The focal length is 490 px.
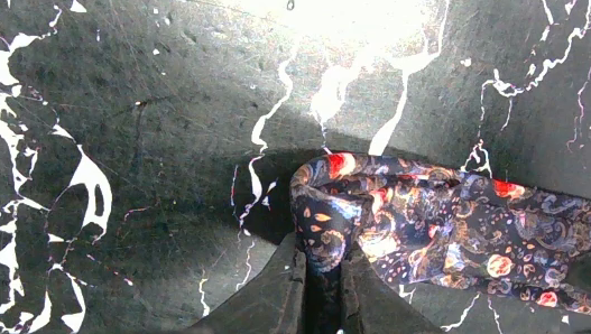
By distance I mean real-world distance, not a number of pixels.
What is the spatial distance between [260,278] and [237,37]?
9.1 cm

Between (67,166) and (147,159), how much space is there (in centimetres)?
2.5

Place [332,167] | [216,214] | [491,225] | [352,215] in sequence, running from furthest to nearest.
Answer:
[491,225]
[216,214]
[332,167]
[352,215]

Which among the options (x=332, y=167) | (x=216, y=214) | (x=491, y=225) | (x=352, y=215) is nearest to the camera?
(x=352, y=215)

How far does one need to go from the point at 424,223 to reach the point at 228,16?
0.098 m

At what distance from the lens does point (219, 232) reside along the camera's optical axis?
0.593 feet

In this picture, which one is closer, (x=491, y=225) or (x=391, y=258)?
(x=391, y=258)

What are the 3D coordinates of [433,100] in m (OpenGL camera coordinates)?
(0.055, 0.026, -0.189)

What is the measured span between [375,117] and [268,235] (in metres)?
0.061

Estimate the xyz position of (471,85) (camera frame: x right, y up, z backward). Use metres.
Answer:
(0.071, 0.033, -0.192)

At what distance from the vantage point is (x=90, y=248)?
171 millimetres

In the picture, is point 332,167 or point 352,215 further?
point 332,167

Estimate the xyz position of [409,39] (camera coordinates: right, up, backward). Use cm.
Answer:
(4.3, 4.7, -18.1)

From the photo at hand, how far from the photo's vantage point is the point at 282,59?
0.561 ft

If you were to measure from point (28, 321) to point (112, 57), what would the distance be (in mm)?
96

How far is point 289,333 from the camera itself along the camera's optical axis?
0.083 meters

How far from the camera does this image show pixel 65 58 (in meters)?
0.154

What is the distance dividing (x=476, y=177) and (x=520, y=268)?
0.051m

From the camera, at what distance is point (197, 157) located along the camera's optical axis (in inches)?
6.78

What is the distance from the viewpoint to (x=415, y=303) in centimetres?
21.3

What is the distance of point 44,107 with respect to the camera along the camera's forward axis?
156 mm

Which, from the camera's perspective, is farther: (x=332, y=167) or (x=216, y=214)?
(x=216, y=214)

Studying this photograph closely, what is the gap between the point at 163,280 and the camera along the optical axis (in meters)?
0.180
